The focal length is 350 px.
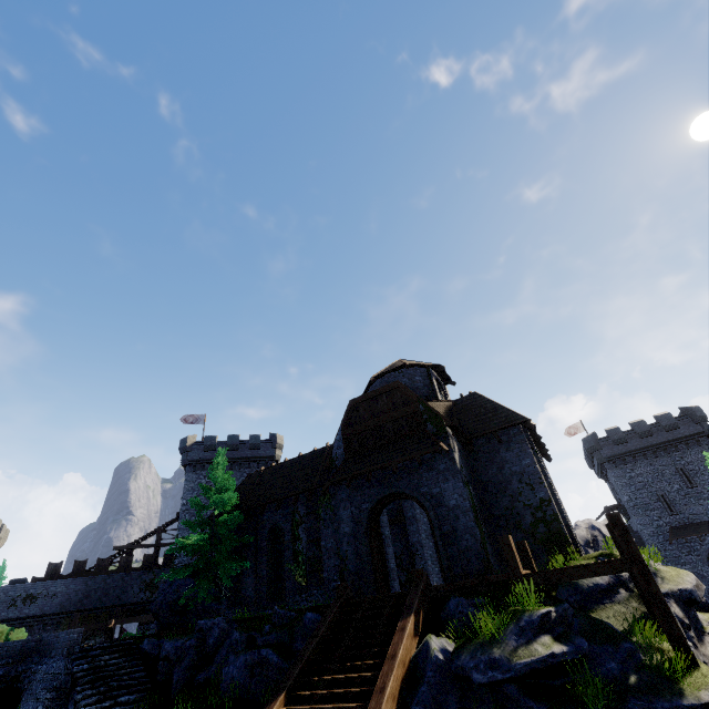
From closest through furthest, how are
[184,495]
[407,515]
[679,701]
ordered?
[679,701] < [407,515] < [184,495]

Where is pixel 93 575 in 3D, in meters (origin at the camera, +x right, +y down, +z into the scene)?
(-25.57, 21.66, 34.75)

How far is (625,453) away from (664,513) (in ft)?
21.0

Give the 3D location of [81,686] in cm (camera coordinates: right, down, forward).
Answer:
(-954, 1159, 1238)

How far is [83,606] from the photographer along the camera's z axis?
32.6m

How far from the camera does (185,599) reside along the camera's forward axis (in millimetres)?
17781

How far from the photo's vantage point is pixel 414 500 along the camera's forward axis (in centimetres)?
1536

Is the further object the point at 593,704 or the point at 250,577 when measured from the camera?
the point at 250,577

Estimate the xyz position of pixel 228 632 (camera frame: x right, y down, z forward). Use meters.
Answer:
(-4.55, 10.05, 12.84)

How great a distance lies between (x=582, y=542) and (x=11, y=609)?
45667mm

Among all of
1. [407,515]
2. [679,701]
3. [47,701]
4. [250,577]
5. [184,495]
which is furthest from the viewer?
[184,495]

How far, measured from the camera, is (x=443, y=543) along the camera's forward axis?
544 inches

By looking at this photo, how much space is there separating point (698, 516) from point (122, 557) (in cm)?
5816

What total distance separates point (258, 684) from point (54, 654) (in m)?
9.89

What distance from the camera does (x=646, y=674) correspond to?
7715 mm

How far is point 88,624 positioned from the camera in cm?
3241

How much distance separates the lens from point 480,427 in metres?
18.0

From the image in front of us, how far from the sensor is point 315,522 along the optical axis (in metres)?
20.7

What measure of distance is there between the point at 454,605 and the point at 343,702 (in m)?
4.15

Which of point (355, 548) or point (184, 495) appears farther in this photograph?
point (184, 495)

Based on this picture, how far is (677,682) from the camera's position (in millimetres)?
7398

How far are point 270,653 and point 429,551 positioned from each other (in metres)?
15.1

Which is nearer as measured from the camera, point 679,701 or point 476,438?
point 679,701
